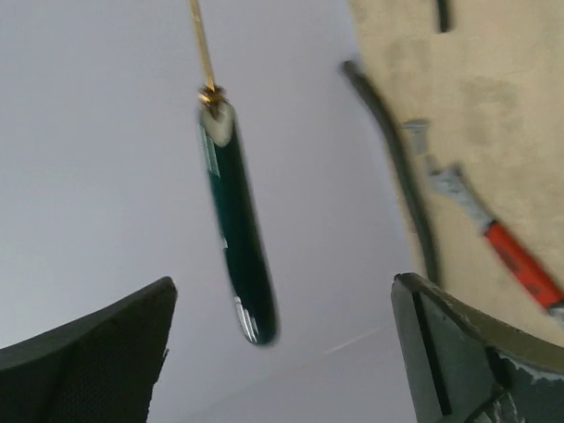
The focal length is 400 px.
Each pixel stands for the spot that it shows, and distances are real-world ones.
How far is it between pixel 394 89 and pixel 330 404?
19.40 inches

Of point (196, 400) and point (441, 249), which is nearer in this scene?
point (441, 249)

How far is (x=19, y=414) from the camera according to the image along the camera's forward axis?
0.067m

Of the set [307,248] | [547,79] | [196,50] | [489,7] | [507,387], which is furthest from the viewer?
[307,248]

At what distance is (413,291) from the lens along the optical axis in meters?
0.125

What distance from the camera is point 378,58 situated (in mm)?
534

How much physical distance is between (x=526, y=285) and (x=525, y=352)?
37.7 cm

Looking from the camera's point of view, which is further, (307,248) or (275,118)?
(307,248)

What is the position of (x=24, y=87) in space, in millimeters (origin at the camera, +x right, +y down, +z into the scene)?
(-329, -159, 533)

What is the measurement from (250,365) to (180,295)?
18.8cm

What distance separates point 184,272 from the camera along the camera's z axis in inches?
25.51

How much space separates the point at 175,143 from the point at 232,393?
0.458 metres

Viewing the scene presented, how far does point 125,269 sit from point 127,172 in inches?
5.94

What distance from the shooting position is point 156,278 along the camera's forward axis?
64.1 centimetres

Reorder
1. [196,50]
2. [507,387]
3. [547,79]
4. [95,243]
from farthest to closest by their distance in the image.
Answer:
[95,243] → [196,50] → [547,79] → [507,387]

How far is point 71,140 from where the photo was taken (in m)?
0.561

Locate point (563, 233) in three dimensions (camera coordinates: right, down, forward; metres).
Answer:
(0.249, 0.020, 0.332)

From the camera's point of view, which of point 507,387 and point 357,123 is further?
point 357,123

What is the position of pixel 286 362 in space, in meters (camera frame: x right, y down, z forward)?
(0.010, 0.279, 0.734)

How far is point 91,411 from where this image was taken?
8.8cm

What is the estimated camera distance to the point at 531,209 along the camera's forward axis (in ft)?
1.180

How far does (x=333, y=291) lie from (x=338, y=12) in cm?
45.9

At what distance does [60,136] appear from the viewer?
557 millimetres
